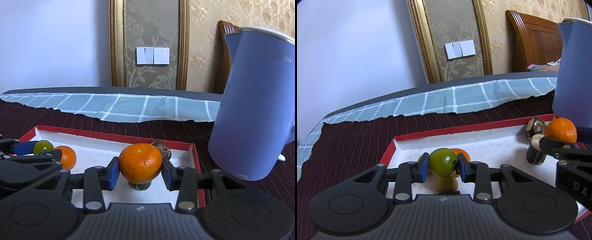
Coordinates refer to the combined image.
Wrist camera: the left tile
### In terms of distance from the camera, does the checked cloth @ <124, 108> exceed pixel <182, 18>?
No

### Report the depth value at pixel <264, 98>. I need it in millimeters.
Approximately 168 mm

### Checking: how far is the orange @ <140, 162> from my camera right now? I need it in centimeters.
Approximately 12.4 cm

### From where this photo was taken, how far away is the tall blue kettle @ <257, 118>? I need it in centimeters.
Approximately 18.2 cm

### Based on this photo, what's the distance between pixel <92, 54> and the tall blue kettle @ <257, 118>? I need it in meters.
Approximately 0.848 m

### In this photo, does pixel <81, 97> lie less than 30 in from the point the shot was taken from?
Yes

